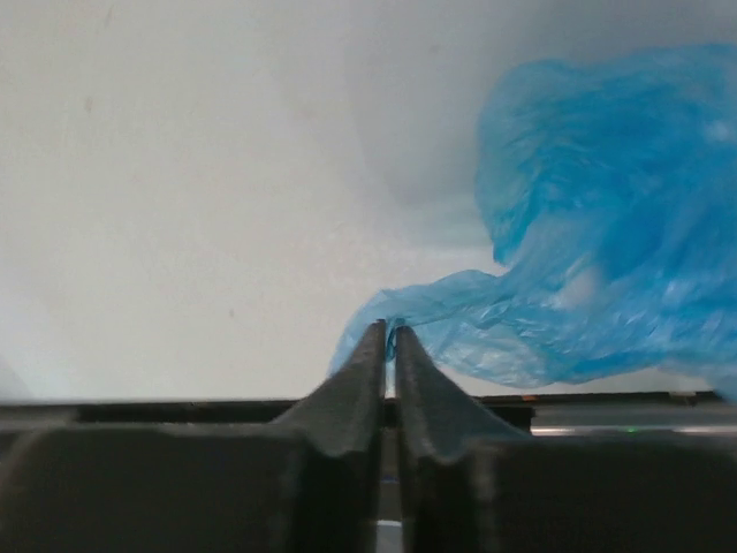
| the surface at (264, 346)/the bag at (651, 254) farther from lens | The surface at (264, 346) |
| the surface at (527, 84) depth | 22.1 cm |
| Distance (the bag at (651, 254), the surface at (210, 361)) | 33.3 cm |
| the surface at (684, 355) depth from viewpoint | 21.1 cm |
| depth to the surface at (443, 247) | 28.4 cm |
